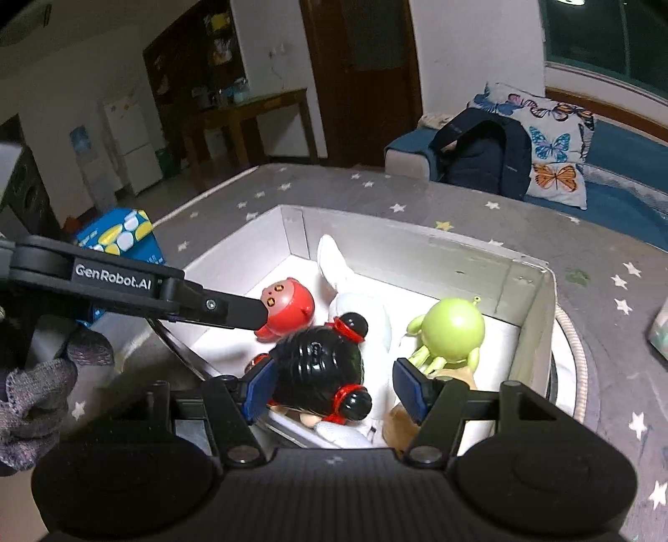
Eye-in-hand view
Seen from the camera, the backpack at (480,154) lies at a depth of 101.7 centimeters.
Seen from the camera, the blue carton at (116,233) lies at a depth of 34.6 centimeters.
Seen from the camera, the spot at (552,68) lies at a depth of 124.1 centimeters.
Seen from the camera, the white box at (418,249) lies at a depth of 26.5 centimeters.
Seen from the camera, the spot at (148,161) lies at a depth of 342.2 centimeters.
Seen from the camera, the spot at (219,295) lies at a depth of 16.0 centimeters.
